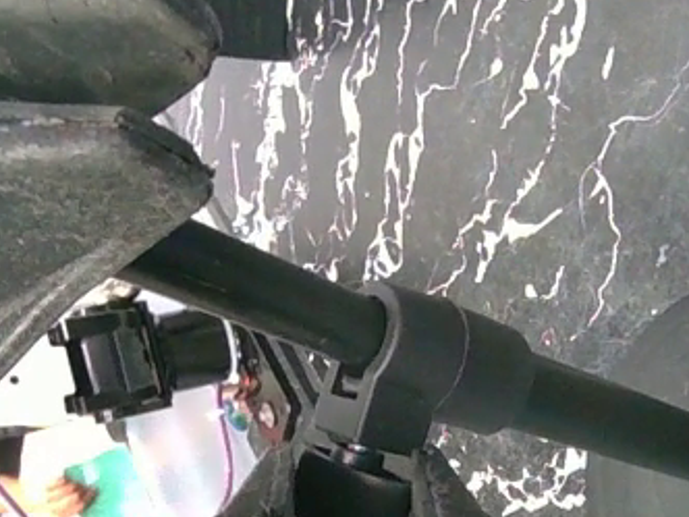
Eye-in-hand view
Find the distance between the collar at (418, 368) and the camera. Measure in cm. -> 12.9 cm
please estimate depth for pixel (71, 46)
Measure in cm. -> 8.9 cm
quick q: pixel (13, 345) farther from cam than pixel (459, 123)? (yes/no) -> no
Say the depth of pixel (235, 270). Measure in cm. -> 11.8 cm
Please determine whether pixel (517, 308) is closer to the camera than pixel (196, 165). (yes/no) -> no
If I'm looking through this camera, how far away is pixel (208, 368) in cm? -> 61.9 cm
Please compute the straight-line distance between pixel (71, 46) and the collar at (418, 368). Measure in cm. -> 6.9 cm
